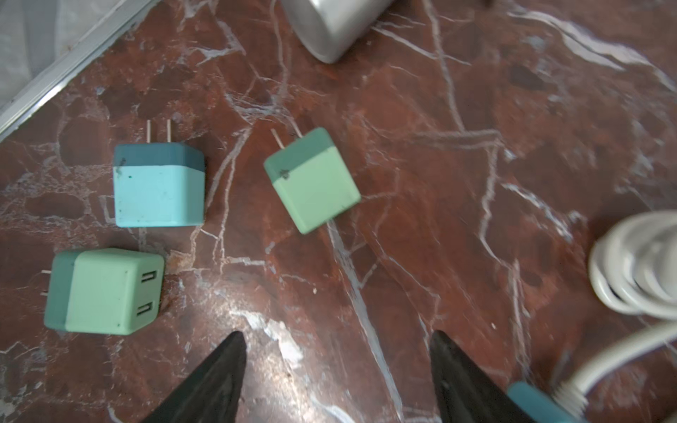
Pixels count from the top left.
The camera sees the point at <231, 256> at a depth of 0.157 metres.
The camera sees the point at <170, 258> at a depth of 0.157 metres.
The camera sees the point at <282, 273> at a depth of 0.157 metres.
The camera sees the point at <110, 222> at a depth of 0.159 metres.
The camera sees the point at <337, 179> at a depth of 0.135 metres.
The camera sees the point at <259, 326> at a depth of 0.155 metres.
